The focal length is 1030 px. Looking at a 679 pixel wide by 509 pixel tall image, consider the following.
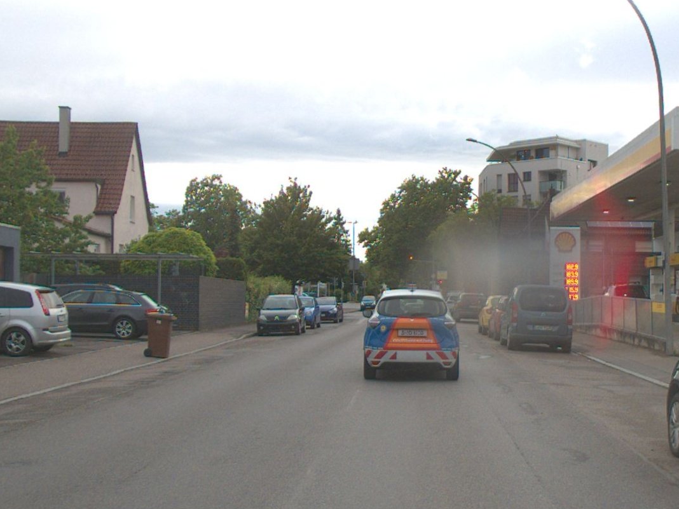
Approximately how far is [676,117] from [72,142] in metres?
41.1

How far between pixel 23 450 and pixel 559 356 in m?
17.4

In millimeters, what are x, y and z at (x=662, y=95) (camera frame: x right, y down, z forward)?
(8172, -3842, 25573)

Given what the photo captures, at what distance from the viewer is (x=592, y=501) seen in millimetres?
7578

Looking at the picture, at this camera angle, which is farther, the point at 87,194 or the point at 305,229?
the point at 305,229

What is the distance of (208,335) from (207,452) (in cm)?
2706

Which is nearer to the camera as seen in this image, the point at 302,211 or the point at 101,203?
the point at 101,203

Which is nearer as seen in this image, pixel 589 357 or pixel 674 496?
pixel 674 496

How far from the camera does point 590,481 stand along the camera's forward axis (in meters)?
8.40

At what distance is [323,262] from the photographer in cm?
7252

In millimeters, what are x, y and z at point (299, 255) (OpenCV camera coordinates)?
(-2731, 106, 70832)

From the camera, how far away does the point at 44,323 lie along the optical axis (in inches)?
930

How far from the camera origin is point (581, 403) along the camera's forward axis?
561 inches

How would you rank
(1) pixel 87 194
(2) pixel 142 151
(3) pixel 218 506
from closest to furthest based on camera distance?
(3) pixel 218 506 → (1) pixel 87 194 → (2) pixel 142 151

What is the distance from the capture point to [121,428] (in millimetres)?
12567

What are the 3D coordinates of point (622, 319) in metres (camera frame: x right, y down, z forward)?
(9.22, 2.03, 32.76)

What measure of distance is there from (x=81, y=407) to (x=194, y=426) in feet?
10.2

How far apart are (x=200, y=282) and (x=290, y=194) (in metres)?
35.8

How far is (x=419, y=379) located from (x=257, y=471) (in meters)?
9.29

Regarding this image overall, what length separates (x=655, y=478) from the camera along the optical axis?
845 centimetres

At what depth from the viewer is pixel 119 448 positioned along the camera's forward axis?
10.9m

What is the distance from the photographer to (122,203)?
5784 cm

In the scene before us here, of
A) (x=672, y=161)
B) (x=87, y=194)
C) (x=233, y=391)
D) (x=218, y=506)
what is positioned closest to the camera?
(x=218, y=506)
